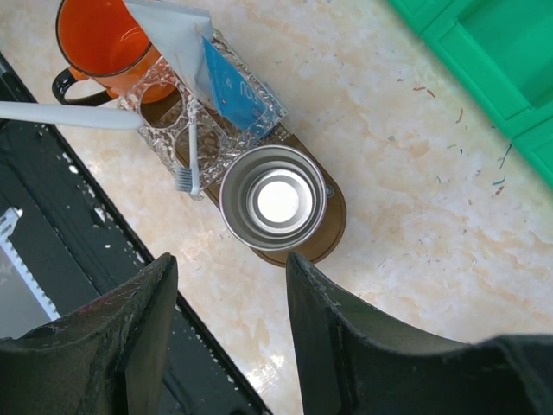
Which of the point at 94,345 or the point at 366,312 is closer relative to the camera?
the point at 94,345

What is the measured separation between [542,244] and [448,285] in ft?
0.30

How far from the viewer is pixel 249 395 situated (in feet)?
1.25

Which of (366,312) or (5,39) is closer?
(366,312)

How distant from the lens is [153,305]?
10.2 centimetres

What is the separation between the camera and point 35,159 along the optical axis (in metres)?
0.40

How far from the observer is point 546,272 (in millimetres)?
364

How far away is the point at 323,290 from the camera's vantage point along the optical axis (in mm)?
104

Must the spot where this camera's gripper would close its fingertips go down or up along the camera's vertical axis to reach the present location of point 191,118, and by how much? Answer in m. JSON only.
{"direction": "up", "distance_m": 0.090}

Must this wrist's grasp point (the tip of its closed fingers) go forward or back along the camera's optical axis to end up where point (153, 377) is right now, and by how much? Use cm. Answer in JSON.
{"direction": "back", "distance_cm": 4.3}

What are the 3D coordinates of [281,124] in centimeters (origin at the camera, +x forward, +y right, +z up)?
(34.9, 0.3, 7.7)

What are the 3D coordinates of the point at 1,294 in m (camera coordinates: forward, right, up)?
(0.395, -0.315, -0.099)

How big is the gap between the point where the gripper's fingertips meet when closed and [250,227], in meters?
0.16

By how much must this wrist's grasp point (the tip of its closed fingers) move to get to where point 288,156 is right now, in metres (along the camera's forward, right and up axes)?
(0.137, 0.026, 0.060)

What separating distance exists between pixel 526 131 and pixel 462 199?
0.08 metres

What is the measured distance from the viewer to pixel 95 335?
6.7cm

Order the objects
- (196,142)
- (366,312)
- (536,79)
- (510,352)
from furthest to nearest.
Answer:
(536,79)
(196,142)
(366,312)
(510,352)

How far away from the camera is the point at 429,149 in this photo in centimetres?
37.3

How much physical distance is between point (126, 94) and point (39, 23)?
9.15 inches

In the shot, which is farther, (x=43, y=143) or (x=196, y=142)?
(x=43, y=143)

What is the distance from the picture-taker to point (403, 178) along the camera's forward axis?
1.227 ft

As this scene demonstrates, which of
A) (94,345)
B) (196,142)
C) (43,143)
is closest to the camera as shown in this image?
(94,345)

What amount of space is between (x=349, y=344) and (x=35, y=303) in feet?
1.43

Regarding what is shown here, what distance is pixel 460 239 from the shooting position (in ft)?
1.21

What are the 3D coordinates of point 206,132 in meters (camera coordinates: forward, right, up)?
(0.283, -0.054, 0.057)

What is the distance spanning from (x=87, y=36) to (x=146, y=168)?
13.7cm

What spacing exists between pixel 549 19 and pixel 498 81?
0.10 meters
